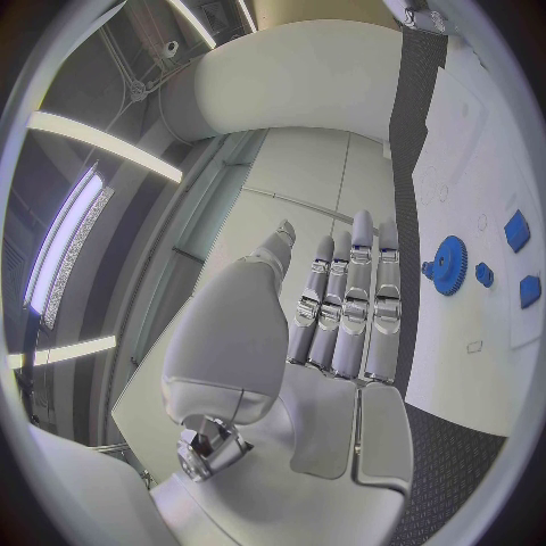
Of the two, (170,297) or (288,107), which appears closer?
(288,107)

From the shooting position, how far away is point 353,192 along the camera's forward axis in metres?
1.075

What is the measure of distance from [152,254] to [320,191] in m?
1.727

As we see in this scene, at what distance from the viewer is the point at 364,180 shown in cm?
107.1

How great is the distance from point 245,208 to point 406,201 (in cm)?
116.5

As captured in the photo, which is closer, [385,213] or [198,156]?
[385,213]

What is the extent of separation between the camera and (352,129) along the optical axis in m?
1.075

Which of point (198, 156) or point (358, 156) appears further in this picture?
point (198, 156)

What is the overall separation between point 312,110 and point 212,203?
137.1cm

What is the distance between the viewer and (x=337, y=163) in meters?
1.160

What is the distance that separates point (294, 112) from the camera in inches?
43.52

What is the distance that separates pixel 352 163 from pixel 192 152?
1869mm

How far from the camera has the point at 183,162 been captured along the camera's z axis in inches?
62.18

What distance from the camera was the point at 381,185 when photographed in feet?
3.363

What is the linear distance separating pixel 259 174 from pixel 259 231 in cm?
49.3

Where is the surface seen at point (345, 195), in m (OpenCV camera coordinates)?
(0.544, -0.499, 1.086)

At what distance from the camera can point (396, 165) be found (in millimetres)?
356

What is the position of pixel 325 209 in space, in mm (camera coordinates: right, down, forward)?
(377, -390, 1095)

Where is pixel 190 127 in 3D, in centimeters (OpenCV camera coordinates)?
(-100.0, -138.0, 135.2)

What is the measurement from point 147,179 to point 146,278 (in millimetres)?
865

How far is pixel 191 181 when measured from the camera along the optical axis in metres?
1.612
